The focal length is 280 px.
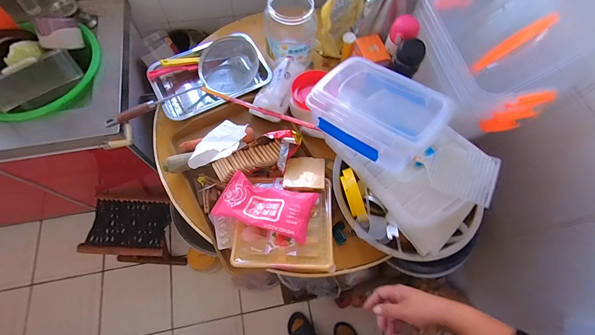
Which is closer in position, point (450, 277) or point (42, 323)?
point (450, 277)

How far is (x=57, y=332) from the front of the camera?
1252mm

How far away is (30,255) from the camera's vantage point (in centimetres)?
135.7

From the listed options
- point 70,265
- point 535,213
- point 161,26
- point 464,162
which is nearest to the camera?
point 464,162

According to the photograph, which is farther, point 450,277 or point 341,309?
point 341,309

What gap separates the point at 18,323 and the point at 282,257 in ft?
4.87

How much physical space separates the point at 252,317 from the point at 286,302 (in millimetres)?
218

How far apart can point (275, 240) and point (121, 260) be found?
1106mm

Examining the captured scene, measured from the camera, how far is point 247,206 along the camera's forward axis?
0.60m

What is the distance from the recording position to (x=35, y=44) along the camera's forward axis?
82.6cm

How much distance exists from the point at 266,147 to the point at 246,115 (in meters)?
0.15

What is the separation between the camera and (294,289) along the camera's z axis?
3.842 ft

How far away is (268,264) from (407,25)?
637 mm

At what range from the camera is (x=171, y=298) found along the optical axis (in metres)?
1.31

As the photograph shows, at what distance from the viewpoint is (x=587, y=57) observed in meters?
0.56

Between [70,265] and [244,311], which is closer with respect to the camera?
[244,311]

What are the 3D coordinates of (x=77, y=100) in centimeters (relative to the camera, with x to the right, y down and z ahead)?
(-64.2, -19.6, 81.9)

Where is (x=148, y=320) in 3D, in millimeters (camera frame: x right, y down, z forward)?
(-680, 700, 1282)

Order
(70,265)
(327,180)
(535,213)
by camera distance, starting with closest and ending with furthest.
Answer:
(327,180)
(535,213)
(70,265)

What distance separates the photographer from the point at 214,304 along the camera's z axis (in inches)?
50.65

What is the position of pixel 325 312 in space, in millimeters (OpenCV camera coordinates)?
(131, 672, 1302)

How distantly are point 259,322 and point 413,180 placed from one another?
41.71 inches

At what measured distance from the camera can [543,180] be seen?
0.74m
